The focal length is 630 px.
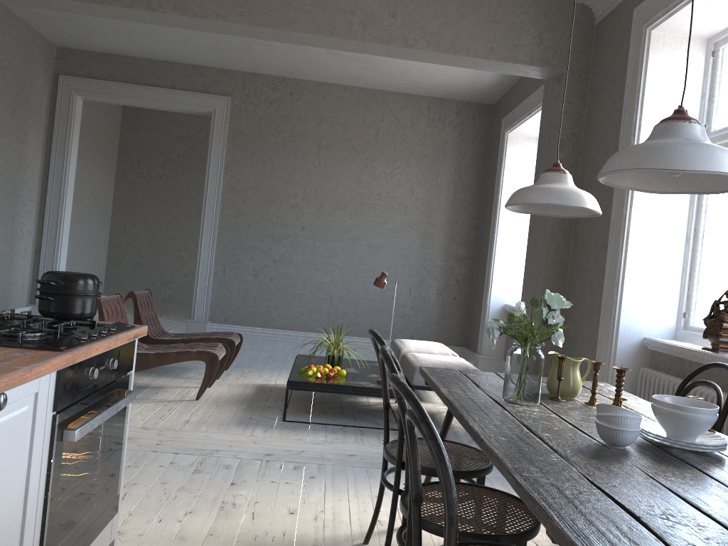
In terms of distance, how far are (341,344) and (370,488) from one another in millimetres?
1807

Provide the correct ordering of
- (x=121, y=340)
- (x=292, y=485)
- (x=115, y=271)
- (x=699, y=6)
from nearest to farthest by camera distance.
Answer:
1. (x=121, y=340)
2. (x=292, y=485)
3. (x=699, y=6)
4. (x=115, y=271)

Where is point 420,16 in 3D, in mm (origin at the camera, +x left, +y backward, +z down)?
(-215, -4608, -1876)

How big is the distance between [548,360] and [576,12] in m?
2.62

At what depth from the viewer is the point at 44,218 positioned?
7.25 m

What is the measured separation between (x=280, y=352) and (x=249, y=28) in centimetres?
406

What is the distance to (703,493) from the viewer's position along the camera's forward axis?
1421 mm

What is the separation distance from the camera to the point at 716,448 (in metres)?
1.73

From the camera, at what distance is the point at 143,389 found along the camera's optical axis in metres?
4.98

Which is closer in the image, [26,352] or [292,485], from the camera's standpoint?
[26,352]

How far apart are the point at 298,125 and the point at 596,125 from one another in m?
4.04

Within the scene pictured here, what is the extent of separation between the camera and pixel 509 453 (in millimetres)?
1573

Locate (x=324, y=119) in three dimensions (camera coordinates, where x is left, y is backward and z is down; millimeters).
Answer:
(801, -7570, -1842)

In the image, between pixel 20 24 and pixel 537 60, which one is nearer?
pixel 537 60

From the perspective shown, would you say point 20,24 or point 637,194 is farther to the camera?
point 20,24

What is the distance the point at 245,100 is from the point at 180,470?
17.2 feet

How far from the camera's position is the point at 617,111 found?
4199 millimetres

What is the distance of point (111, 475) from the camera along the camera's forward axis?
2108mm

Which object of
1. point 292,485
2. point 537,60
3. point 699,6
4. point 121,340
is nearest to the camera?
point 121,340

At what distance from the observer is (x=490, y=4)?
466 centimetres

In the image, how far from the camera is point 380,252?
7659 millimetres

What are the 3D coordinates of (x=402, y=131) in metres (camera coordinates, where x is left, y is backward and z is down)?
(-0.14, -7.66, -1.72)

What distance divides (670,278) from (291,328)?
475cm
